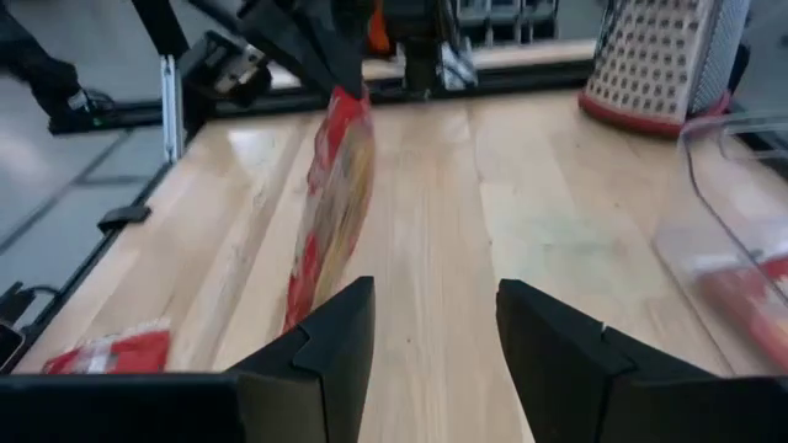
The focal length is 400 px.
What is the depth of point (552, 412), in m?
0.076
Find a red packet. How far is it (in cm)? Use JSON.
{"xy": [129, 352], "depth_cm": 33.2}
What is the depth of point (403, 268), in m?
0.373
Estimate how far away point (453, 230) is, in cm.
40.2
